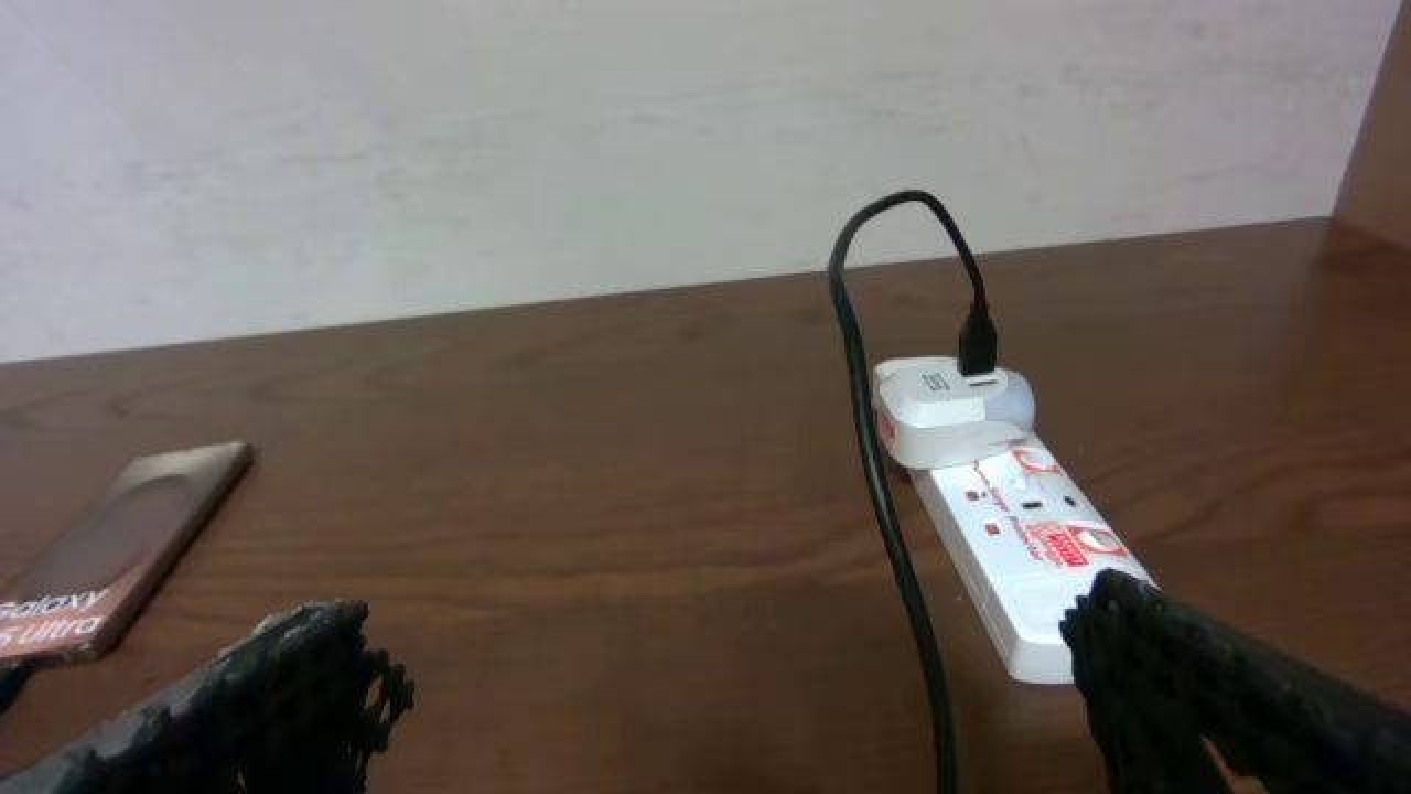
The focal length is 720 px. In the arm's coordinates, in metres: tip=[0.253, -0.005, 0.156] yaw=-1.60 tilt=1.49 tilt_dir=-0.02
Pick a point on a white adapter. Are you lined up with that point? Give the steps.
White adapter: at (953, 417)
Spot straight below the gripper: below the image
Error right in the image ~ 0.105 m
Error up in the image ~ 0.216 m
Image right, in the arm's axes = (cos(yaw), sin(yaw)) = (cos(-1.60), sin(-1.60)) = (-0.029, -1.000)
Image up, in the arm's axes = (-sin(yaw), cos(yaw)) = (1.000, -0.029)
Move = error right * image right + error up * image up = 0.105 * (-0.029, -1.000) + 0.216 * (1.000, -0.029) = (0.213, -0.111) m
Target = tip + move = (0.253, -0.005) + (0.213, -0.111) = (0.466, -0.116) m
Length of the move = sqrt(0.213**2 + (-0.111)**2) = 0.240 m
Lined up (within 0.02 m)? 0.240 >= 0.02, so no
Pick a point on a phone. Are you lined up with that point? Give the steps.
Phone: at (71, 605)
Spot straight below the gripper: below the image
Error right in the image ~ -0.320 m
Error up in the image ~ 0.180 m
Image right, in the arm's axes = (cos(yaw), sin(yaw)) = (cos(-1.60), sin(-1.60)) = (-0.029, -1.000)
Image up, in the arm's axes = (-sin(yaw), cos(yaw)) = (1.000, -0.029)
Move = error right * image right + error up * image up = -0.320 * (-0.029, -1.000) + 0.180 * (1.000, -0.029) = (0.189, 0.315) m
Target = tip + move = (0.253, -0.005) + (0.189, 0.315) = (0.442, 0.310) m
Length of the move = sqrt(0.189**2 + 0.315**2) = 0.367 m
Lined up (within 0.02 m)? 0.367 >= 0.02, so no
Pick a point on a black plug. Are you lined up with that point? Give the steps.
Black plug: at (977, 331)
Spot straight below the gripper: below the image
Error right in the image ~ 0.120 m
Error up in the image ~ 0.239 m
Image right, in the arm's axes = (cos(yaw), sin(yaw)) = (cos(-1.60), sin(-1.60)) = (-0.029, -1.000)
Image up, in the arm's axes = (-sin(yaw), cos(yaw)) = (1.000, -0.029)
Move = error right * image right + error up * image up = 0.120 * (-0.029, -1.000) + 0.239 * (1.000, -0.029) = (0.236, -0.127) m
Target = tip + move = (0.253, -0.005) + (0.236, -0.127) = (0.489, -0.132) m
Length of the move = sqrt(0.236**2 + (-0.127)**2) = 0.268 m
Lined up (within 0.02 m)? 0.268 >= 0.02, so no
